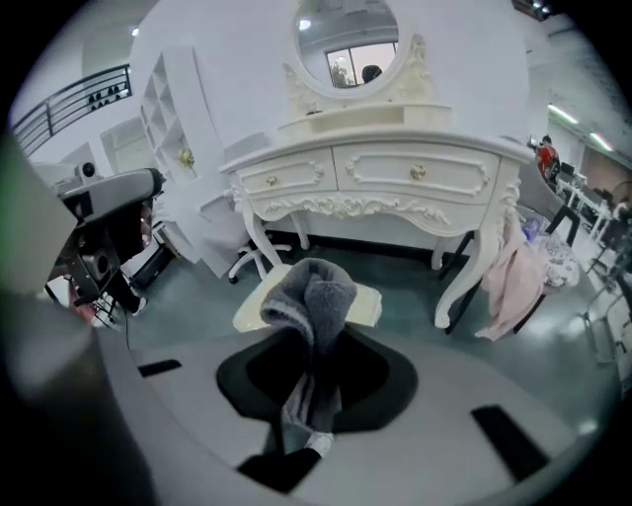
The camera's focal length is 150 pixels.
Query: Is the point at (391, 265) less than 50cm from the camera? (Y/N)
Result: N
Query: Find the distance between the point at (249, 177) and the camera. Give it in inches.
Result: 18.2in
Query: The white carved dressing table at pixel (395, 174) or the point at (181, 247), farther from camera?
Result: the point at (181, 247)
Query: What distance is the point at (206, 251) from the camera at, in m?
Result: 1.015m
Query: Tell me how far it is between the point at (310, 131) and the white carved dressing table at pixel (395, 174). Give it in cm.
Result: 47.6cm
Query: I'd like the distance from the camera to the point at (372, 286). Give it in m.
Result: 0.844m
